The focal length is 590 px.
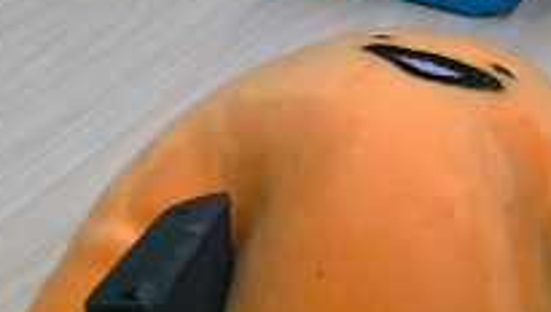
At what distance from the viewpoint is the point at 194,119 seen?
0.363ft

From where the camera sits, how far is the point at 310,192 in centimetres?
8.8

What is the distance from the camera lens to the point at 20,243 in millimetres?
216

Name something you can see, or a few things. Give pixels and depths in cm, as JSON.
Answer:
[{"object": "toy", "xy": [393, 168], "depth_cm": 8.5}]

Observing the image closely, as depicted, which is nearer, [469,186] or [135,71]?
[469,186]

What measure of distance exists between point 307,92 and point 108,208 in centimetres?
4.3

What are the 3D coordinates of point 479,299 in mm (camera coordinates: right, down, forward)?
(28, 20, 77)

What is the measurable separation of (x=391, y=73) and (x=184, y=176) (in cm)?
4.0

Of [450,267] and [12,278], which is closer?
[450,267]

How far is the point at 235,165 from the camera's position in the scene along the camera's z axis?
0.331 feet

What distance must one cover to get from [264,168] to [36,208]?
0.521 ft

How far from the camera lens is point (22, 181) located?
241 millimetres

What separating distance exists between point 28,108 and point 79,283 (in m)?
0.20

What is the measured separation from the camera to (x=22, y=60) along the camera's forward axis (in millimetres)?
310

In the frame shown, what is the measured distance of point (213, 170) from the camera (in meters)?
0.10

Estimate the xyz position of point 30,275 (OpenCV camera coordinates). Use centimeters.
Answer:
(-8.0, 4.0, 20.4)

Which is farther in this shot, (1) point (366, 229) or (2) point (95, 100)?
(2) point (95, 100)

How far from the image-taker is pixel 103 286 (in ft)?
0.24
